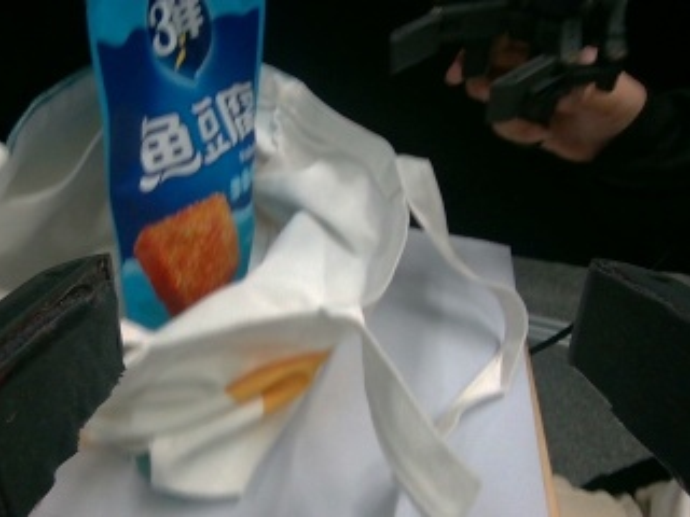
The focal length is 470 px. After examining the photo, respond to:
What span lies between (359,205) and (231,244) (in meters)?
0.109

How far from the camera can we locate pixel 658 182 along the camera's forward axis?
1.241ft

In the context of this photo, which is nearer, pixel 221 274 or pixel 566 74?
pixel 566 74

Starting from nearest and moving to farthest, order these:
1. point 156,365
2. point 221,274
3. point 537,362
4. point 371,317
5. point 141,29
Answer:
1. point 156,365
2. point 141,29
3. point 221,274
4. point 371,317
5. point 537,362

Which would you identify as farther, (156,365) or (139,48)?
(139,48)

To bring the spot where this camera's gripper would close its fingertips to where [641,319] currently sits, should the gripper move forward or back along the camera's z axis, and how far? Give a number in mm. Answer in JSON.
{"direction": "back", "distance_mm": 35}

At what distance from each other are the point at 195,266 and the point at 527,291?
1.294 meters

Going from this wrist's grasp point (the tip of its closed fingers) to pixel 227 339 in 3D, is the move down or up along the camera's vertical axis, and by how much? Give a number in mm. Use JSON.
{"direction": "down", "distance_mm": 31}

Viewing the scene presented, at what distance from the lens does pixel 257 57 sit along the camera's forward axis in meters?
0.326

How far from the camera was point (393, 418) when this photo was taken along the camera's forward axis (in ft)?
0.604

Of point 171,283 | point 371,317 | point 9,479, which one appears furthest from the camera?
point 371,317

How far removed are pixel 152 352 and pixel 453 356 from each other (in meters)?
0.237

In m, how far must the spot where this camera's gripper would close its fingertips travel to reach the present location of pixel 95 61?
0.169

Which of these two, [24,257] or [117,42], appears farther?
[24,257]

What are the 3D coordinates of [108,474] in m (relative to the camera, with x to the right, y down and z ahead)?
(-0.132, 0.122, 0.249)

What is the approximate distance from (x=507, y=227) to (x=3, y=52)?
1394 mm

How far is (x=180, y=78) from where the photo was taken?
0.847 feet

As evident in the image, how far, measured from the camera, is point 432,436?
0.580 feet

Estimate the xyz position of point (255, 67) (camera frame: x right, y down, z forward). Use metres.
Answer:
(-0.064, -0.135, 0.327)

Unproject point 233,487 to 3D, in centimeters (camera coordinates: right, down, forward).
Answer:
(-5.9, 12.2, 24.4)

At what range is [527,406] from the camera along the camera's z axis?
1.078ft

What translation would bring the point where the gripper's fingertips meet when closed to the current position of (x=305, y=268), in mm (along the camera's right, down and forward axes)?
(-26, -1, 197)

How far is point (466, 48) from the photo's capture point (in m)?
0.330

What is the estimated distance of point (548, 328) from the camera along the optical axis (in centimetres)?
131.6

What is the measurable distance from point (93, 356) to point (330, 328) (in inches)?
7.06

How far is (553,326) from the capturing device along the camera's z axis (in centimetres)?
132.3

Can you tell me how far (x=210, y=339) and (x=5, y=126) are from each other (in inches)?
56.76
